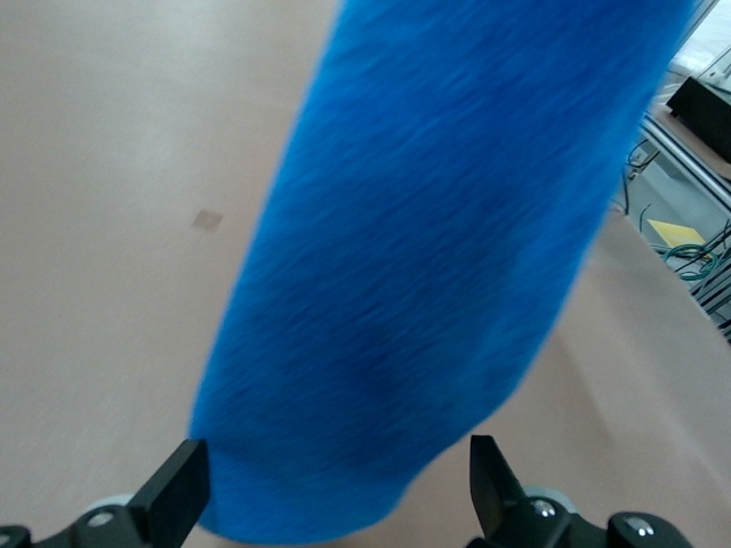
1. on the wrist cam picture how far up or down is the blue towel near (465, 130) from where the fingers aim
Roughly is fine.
Up: 10 centimeters.
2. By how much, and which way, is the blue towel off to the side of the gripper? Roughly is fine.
Right: 3 centimeters.
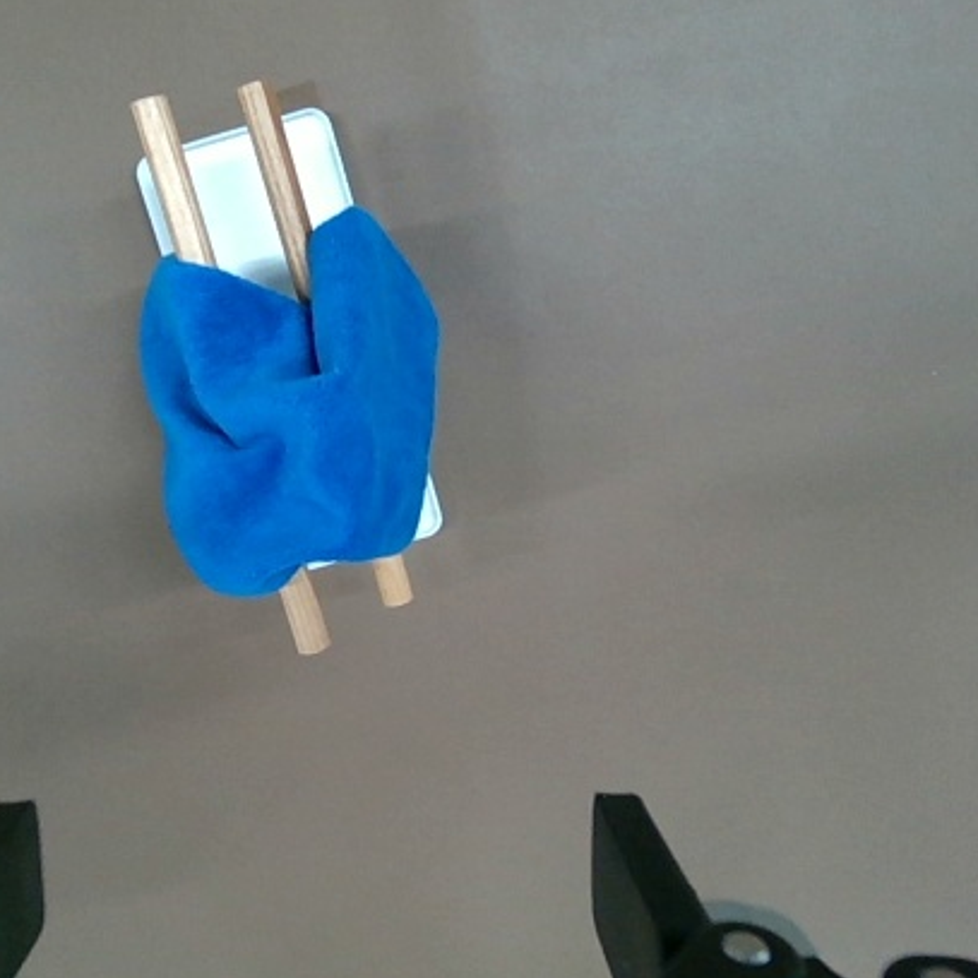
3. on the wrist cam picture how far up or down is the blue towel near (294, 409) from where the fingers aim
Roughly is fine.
Up: 7 centimeters.
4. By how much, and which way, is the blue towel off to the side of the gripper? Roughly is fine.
Left: 2 centimeters.
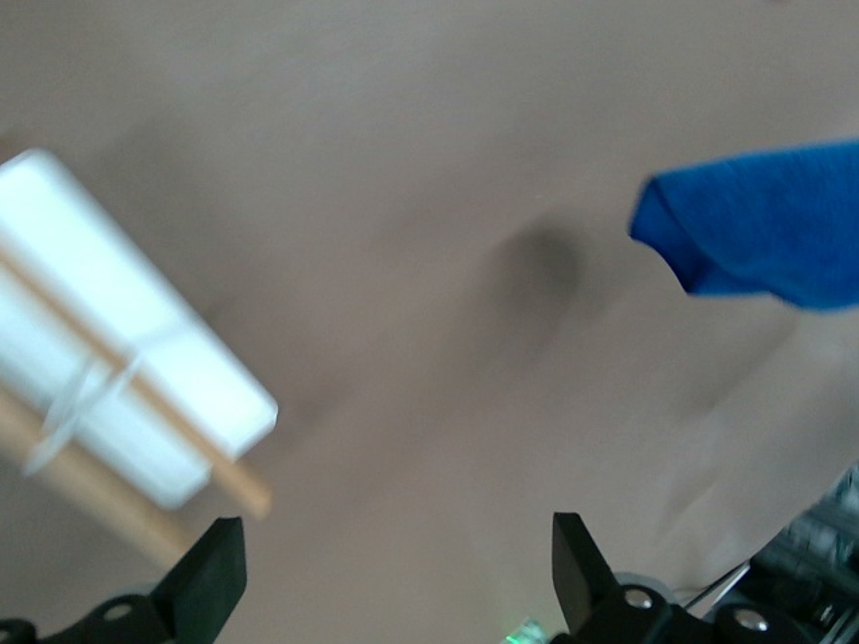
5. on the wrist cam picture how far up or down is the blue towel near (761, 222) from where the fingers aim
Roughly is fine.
Up: 12 centimeters.
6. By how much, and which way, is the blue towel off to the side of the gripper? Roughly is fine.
Right: 23 centimeters.
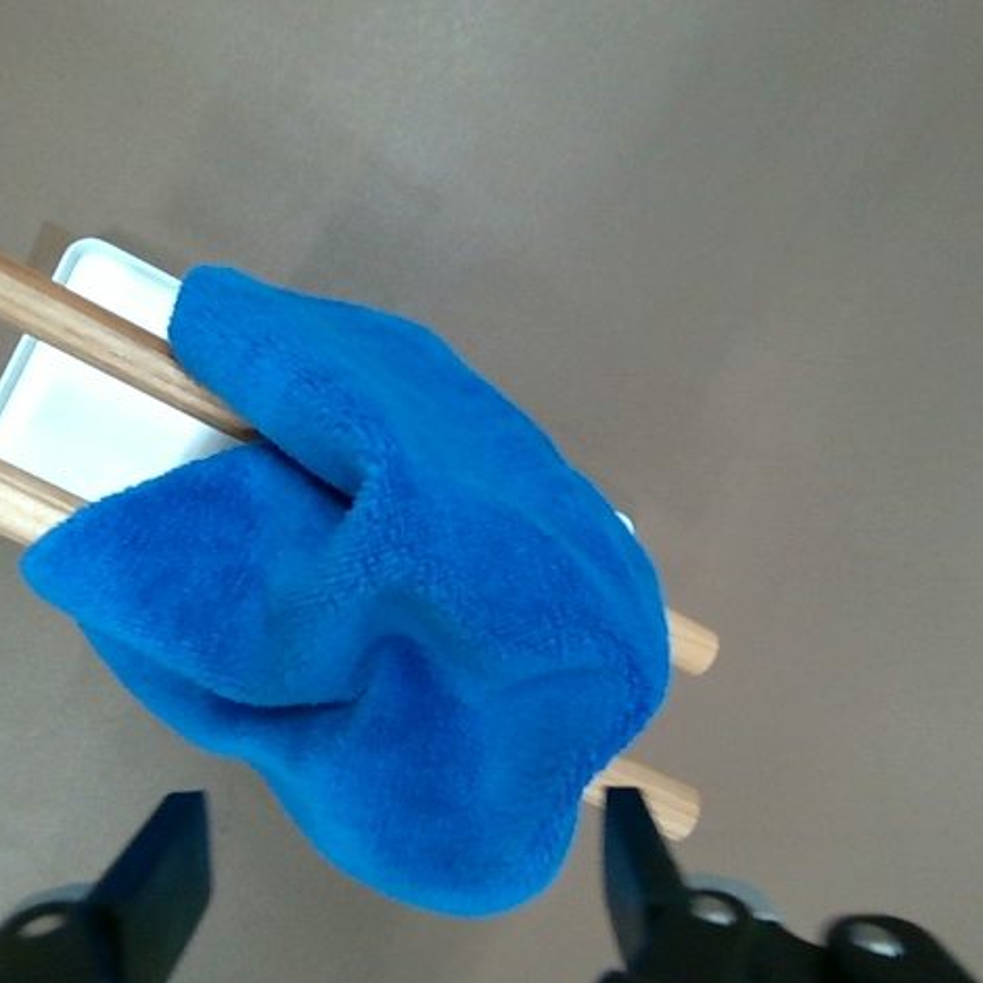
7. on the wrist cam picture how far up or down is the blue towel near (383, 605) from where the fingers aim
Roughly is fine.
Up: 5 centimeters.
